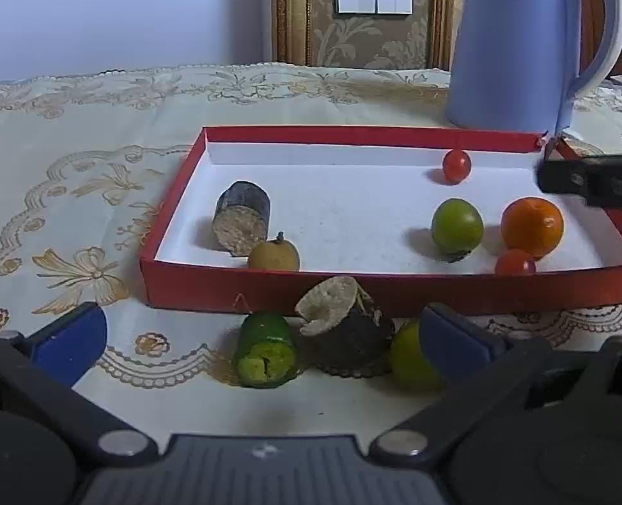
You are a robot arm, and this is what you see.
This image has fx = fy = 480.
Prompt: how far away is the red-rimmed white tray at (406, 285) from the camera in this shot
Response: about 9.5 in

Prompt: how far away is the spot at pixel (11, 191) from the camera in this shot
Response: about 13.9 in

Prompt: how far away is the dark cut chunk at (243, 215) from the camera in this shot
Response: about 11.3 in

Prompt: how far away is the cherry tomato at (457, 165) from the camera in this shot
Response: about 14.7 in

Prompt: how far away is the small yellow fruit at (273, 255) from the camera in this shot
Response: about 10.3 in

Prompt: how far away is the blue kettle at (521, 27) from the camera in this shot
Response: about 16.0 in

